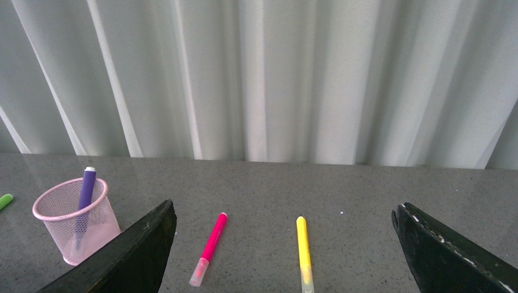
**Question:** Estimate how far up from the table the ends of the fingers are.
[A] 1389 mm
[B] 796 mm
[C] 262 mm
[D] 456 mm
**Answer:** [C] 262 mm

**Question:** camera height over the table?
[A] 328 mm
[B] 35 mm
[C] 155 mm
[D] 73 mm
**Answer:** [A] 328 mm

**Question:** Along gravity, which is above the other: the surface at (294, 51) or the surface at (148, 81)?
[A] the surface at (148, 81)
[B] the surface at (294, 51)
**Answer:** [B] the surface at (294, 51)

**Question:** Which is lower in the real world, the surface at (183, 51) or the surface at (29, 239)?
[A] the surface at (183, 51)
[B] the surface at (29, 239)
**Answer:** [B] the surface at (29, 239)

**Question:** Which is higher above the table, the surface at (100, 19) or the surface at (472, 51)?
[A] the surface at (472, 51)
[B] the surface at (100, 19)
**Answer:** [B] the surface at (100, 19)

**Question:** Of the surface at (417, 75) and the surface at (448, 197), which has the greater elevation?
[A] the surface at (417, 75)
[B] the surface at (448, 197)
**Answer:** [A] the surface at (417, 75)

